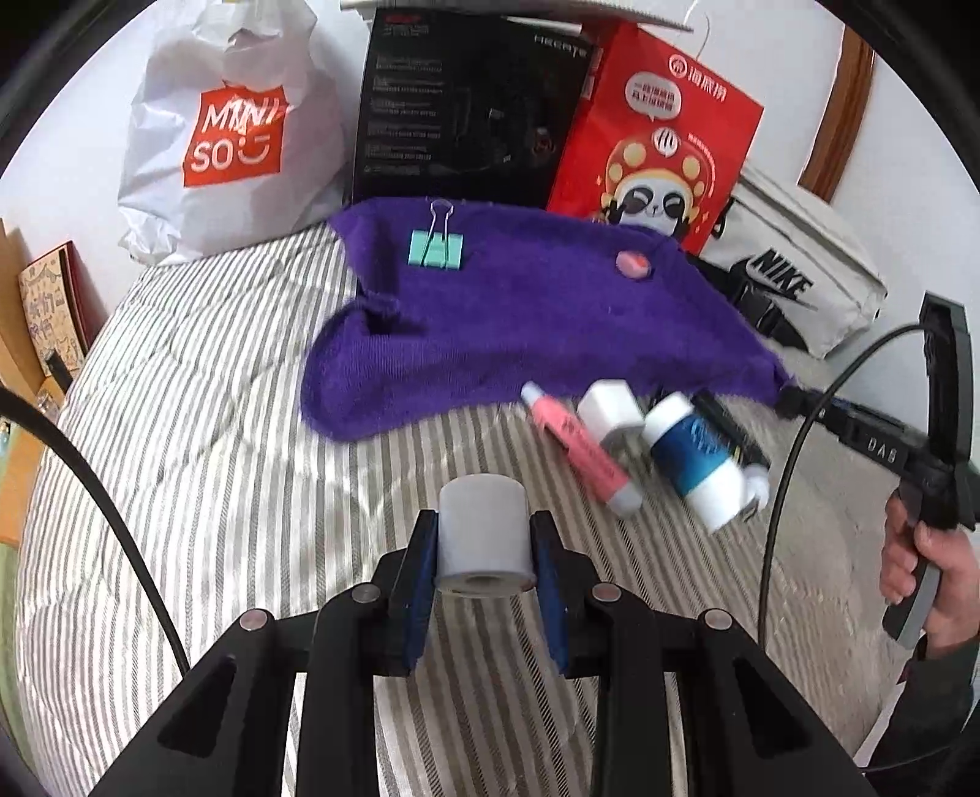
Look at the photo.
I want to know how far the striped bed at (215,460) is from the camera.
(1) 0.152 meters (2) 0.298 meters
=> (1)
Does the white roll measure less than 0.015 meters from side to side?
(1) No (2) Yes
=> (1)
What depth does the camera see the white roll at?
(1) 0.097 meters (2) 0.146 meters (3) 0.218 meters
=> (1)
